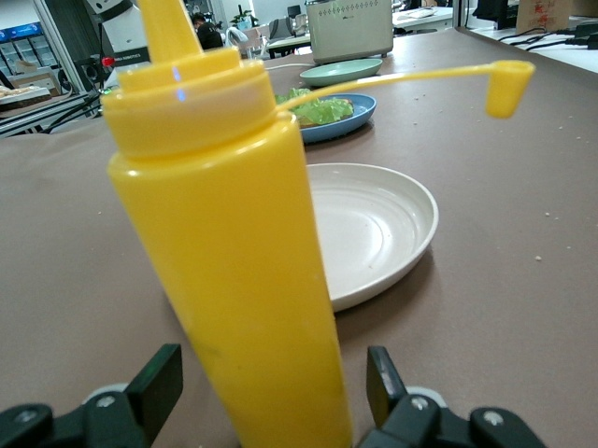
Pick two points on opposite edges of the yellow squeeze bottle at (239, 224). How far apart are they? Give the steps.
True size ≈ 4.1 cm
Opposite edges: (142, 242), (312, 211)
Size in pixels = sqrt((312 - 142)^2 + (242 - 211)^2) = 173 px
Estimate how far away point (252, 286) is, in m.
0.084
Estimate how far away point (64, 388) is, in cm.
20.1
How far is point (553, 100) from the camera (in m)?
0.491
